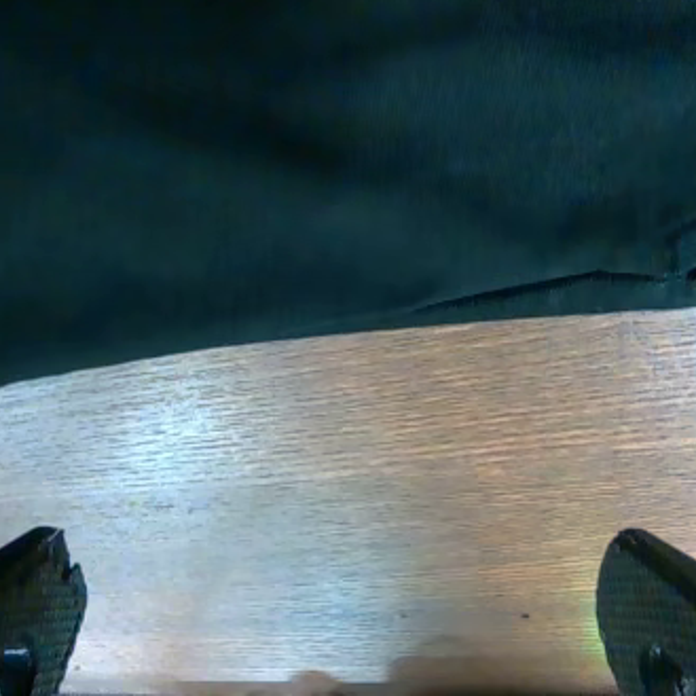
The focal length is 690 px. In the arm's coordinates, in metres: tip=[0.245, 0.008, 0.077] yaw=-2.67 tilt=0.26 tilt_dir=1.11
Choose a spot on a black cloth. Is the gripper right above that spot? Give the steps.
Black cloth: at (53, 155)
Where the gripper would land: (412, 274)
Gap right in the image ≈ -0.091 m
Gap up in the image ≈ 0.020 m
Image right, in the arm's axes = (cos(yaw), sin(yaw)) = (cos(-2.67), sin(-2.67)) = (-0.891, -0.454)
Image up, in the arm's axes = (-sin(yaw), cos(yaw)) = (0.454, -0.891)
Move = gap right × image right + gap up × image up = -0.091 × (-0.891, -0.454) + 0.020 × (0.454, -0.891) = (0.090, 0.023) m
Goal = tip + move = (0.245, 0.008) + (0.090, 0.023) = (0.335, 0.031) m
Length of the move = √(0.090² + 0.023²) = 0.093 m
Lined up (within 0.02 m)? 0.093 ≥ 0.02, so no
